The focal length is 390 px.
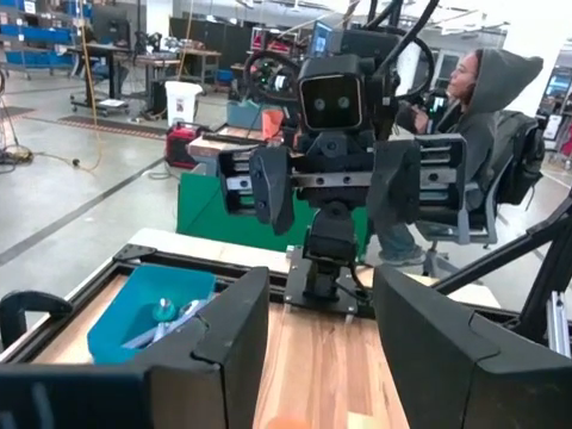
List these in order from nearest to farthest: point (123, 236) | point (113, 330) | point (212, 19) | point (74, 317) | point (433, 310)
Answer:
1. point (433, 310)
2. point (113, 330)
3. point (74, 317)
4. point (123, 236)
5. point (212, 19)

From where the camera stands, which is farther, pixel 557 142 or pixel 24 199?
pixel 557 142

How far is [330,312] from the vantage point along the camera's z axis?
2.162 feet

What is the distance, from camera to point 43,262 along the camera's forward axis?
7.225 feet

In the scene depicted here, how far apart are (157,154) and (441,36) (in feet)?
11.94

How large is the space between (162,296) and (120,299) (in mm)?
83

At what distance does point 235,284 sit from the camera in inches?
3.61

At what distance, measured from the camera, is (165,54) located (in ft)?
16.85

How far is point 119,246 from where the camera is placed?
8.109ft

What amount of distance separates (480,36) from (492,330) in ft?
17.94

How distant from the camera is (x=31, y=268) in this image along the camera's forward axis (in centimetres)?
212.7

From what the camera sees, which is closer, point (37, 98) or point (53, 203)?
point (53, 203)

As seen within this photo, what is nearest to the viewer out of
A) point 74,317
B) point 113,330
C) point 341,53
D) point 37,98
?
point 341,53

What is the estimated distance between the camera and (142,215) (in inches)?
114.50

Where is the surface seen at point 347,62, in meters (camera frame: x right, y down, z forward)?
(0.045, -0.111, 0.282)

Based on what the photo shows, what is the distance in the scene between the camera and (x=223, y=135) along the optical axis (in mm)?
1835

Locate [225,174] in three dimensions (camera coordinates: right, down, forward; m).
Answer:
(-0.048, -0.032, 0.311)

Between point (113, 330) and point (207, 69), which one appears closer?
point (113, 330)

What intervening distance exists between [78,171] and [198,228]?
2380 millimetres

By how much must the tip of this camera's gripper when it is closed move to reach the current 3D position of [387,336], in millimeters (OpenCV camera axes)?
(14, 10, -16)

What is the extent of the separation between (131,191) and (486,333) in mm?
3519

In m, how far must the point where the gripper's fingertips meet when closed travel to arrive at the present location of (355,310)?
0.58

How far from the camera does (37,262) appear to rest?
2195mm

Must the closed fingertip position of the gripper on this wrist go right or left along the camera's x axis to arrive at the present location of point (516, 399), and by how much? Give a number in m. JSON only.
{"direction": "right", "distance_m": 0.019}

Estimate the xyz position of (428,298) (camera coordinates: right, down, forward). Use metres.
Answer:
(0.031, 0.018, 0.083)

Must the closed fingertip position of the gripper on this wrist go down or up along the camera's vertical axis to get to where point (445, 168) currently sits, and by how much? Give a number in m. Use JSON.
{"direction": "up", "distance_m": 0.052}

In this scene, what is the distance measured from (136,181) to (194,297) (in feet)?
10.30
